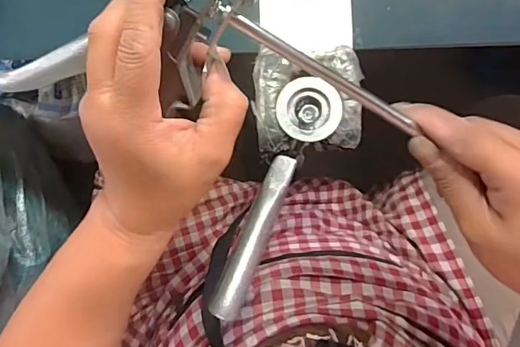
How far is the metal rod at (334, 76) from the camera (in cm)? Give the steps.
Edges: (231, 16), (420, 133)
Physical size ≈ 11.3 cm
Size in pixels = sqrt((420 - 231)^2 + (133 - 16)^2) = 222 px
Focal length ≈ 450 px
Depth = focal length * physical size / size in pixels = 450 * 11.3 / 222 = 22.9 cm
